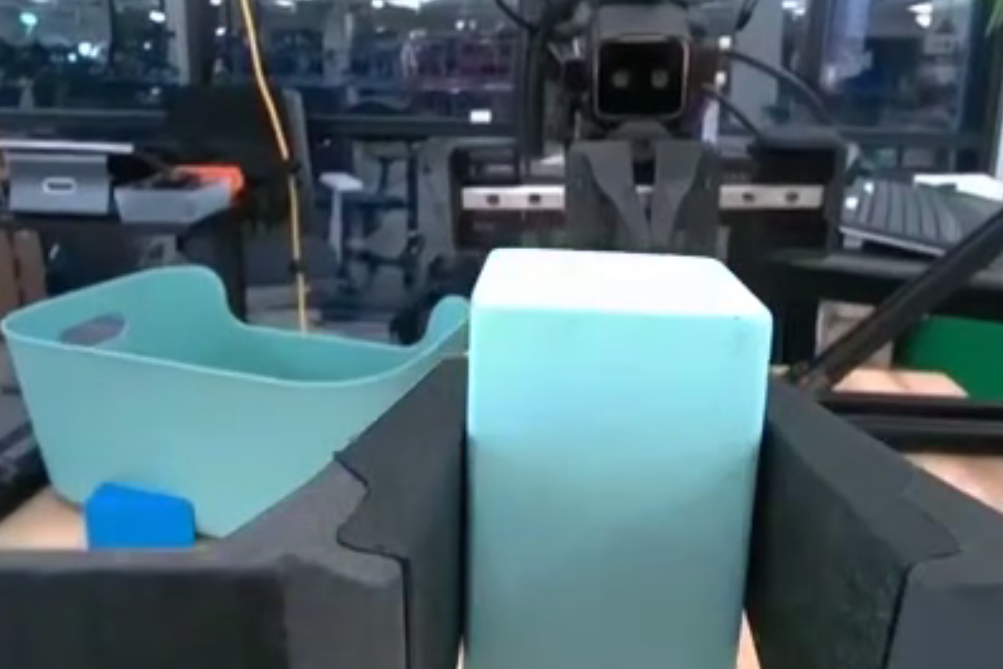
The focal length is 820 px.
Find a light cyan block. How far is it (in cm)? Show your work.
Location: (616, 338)
Endpoints: (469, 475), (753, 487)
Apparent size = √((753 − 469)² + (487 − 475)²) = 284 px
Physical size ≈ 2.9 cm
Depth = focal length × physical size / apparent size = 820 × 2.9 / 284 = 8.4 cm
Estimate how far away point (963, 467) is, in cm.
59.4
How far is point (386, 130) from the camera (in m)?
3.430
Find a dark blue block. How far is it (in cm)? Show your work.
Location: (140, 518)
Endpoints: (87, 516), (193, 516)
Apparent size = 193 − 87 = 106 px
Physical size ≈ 6.3 cm
Depth = focal length × physical size / apparent size = 820 × 6.3 / 106 = 48.7 cm
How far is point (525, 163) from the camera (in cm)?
42.8
